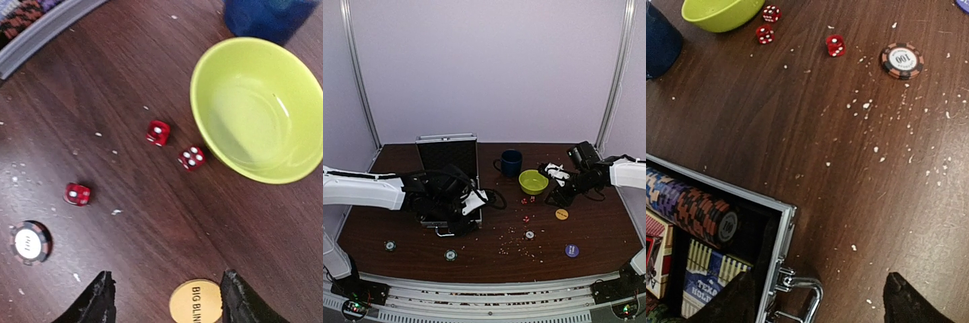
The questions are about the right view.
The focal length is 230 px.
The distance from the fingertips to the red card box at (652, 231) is 19.4 cm.
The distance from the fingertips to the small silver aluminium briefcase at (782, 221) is 6.9 cm.
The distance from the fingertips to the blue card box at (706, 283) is 13.1 cm.
